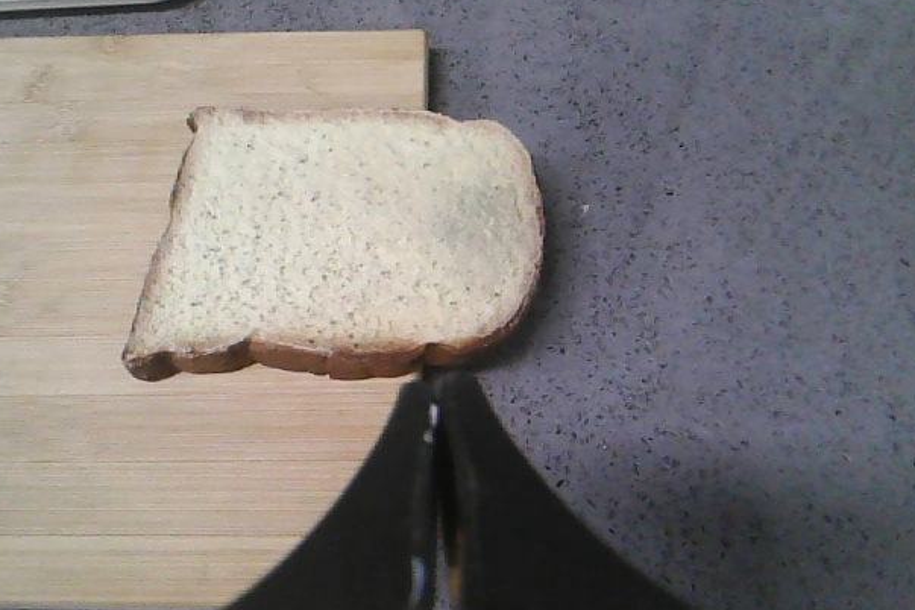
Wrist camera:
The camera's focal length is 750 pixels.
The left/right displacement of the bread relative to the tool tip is 37 millimetres left.
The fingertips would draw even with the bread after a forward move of 151 millimetres.
